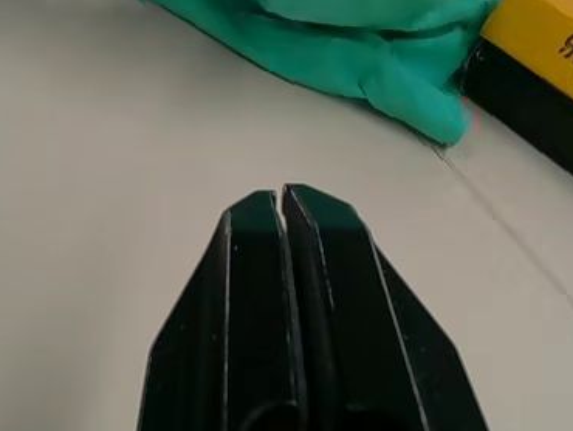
The spot at (555, 28) lies at roughly 15 inches from the camera.
Comparing the spot at (535, 268) and the spot at (315, 217), the more distant object is the spot at (535, 268).
The spot at (555, 28) and the spot at (485, 233) are 6 inches apart.
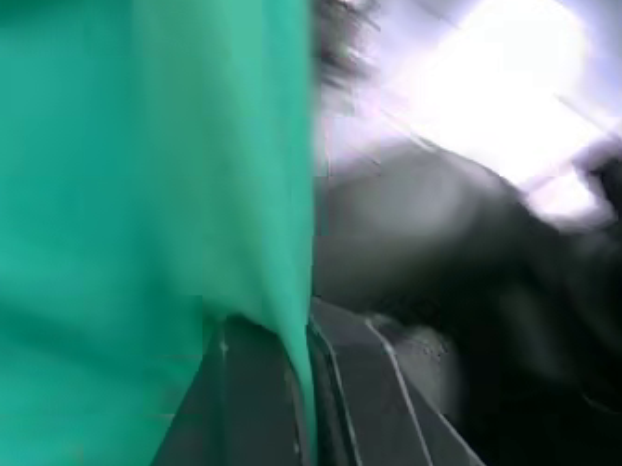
The spot at (160, 457) lies at roughly 3 inches from the camera.
The spot at (372, 383) and the spot at (461, 247) are 13 inches apart.
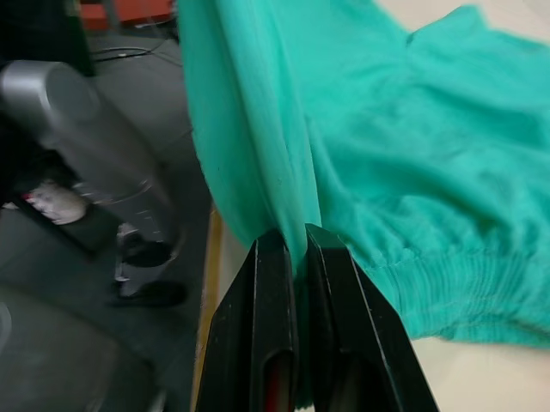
The teal shorts @ (412, 136) lies at roughly 8 inches from the camera.
The spot at (290, 218) and the teal shorts @ (412, 136) are 6 inches apart.
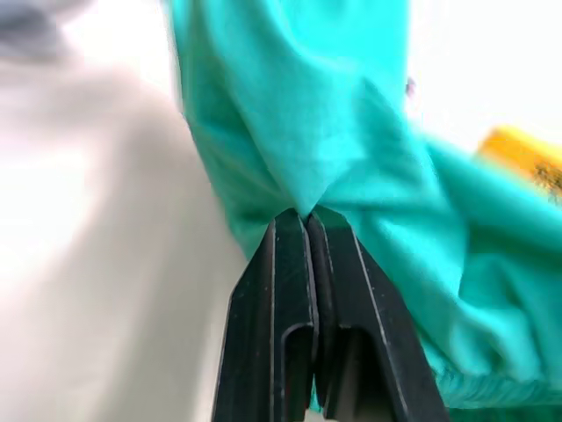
The shorts @ (351, 149) lies at roughly 4 inches from the camera.
